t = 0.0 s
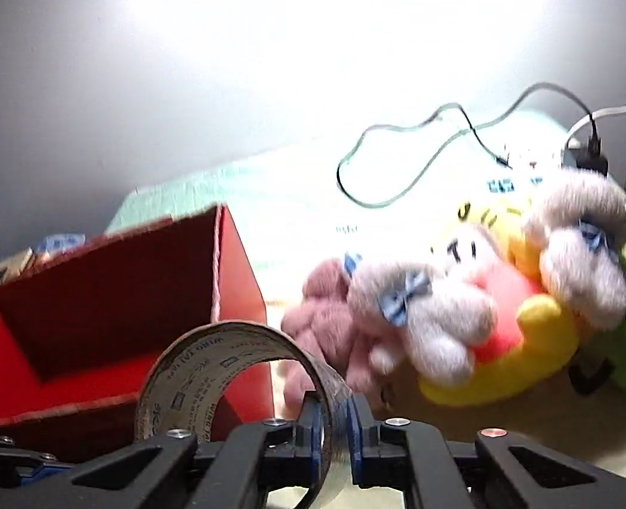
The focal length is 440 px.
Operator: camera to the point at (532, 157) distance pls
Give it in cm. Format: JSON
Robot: {"answer_cm": 57.3}
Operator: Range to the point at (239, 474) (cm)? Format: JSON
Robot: {"answer_cm": 7.3}
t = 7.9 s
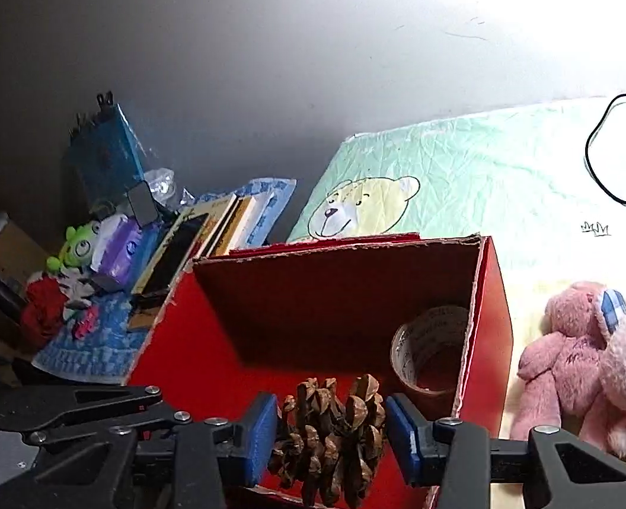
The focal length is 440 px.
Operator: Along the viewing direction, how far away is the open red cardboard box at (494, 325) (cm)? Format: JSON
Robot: {"answer_cm": 27.5}
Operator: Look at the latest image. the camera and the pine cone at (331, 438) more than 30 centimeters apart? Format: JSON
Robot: {"answer": false}
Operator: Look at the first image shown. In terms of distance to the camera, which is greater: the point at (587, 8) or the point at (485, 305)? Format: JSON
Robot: {"answer": "point at (587, 8)"}
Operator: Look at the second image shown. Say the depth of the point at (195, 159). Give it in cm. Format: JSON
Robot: {"answer_cm": 93.0}
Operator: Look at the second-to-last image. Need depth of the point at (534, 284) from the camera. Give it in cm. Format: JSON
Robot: {"answer_cm": 29.4}
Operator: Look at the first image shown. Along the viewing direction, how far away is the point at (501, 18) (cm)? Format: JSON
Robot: {"answer_cm": 60.6}
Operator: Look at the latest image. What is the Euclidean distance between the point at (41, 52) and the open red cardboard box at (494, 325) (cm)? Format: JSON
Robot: {"answer_cm": 107.6}
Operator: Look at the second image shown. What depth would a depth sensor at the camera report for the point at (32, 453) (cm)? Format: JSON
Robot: {"answer_cm": 12.8}
